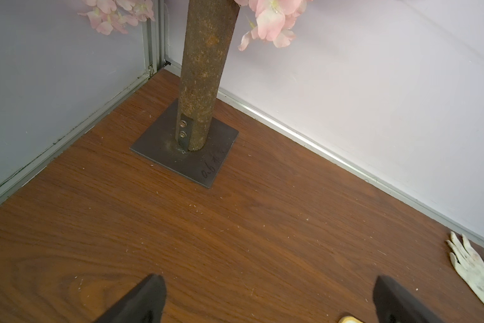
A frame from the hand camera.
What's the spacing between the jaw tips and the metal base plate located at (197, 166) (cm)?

31.0cm

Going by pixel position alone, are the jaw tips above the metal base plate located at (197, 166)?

no

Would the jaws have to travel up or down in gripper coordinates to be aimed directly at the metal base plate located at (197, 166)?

down

